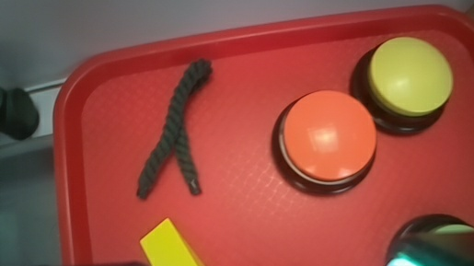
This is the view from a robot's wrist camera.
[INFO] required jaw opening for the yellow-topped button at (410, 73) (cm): 7.0
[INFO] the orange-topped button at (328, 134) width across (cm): 7.1
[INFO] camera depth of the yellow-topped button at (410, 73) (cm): 24.2
